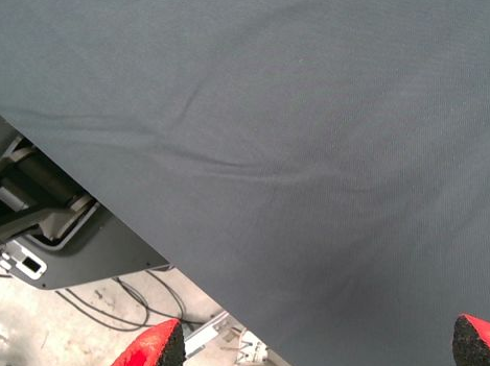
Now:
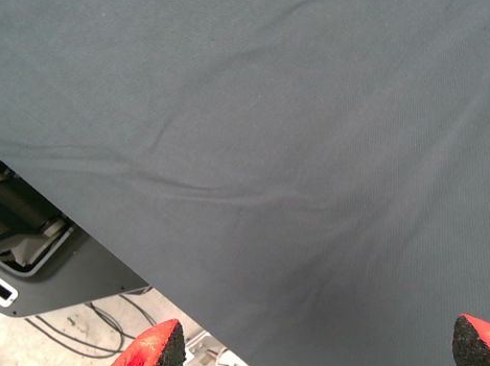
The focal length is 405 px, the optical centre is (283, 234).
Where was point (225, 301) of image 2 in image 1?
[255, 288]
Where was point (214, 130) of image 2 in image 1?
[248, 99]
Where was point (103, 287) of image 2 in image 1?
[129, 263]
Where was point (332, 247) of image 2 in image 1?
[375, 233]
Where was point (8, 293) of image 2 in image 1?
[38, 266]
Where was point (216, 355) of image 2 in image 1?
[240, 332]
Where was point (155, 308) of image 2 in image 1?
[179, 284]
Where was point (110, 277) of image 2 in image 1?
[135, 253]
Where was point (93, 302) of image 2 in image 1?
[120, 277]
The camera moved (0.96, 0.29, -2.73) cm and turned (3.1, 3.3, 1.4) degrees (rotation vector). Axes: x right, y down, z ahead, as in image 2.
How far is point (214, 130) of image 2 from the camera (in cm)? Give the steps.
Match in image 1: (248, 99)
Lens distortion: small
With the camera's turn undone = (248, 99) rotated by (-3.1, -3.3, -1.4) degrees = (222, 123)
Parallax in x = 222 − 214 = 8 px, too small to triangulate
Estimated depth ≈ 26.9 cm
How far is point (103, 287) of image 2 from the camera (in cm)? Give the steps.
Match in image 1: (129, 263)
Lens distortion: small
With the camera's turn undone = (129, 263) rotated by (-3.1, -3.3, -1.4) degrees = (102, 290)
Parallax in y = 290 − 287 = 3 px, too small to triangulate
Estimated depth ≈ 94.0 cm
